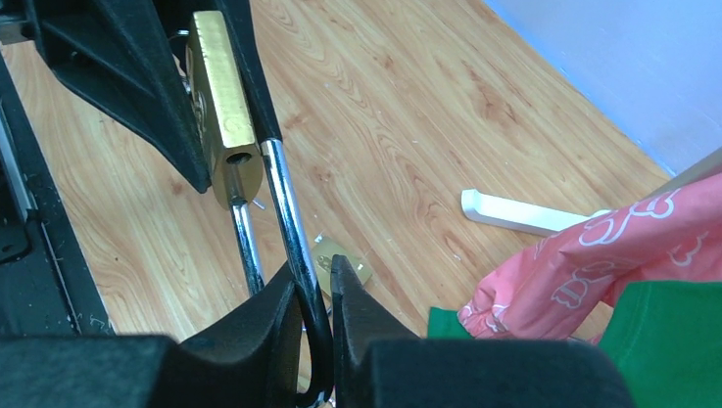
Tell me the distance from the viewpoint to pixel 423,40.

Pixel 423,40 sits about 664 mm away.

Distance of pixel 471,118 from camera < 500 mm?

no

distance camera pixel 49,391

30 mm from the camera.

What is the depth value of pixel 323,135?

That's 542 mm.

